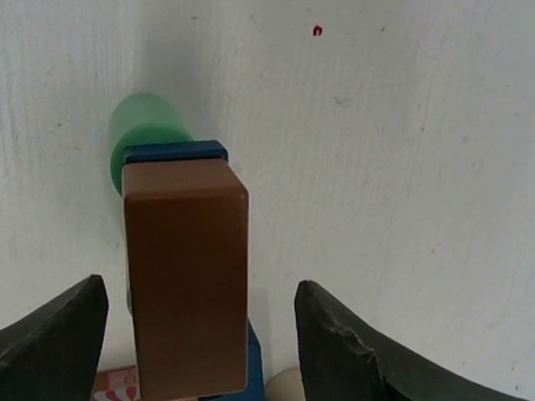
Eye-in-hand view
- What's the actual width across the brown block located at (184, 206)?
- About 2.9cm
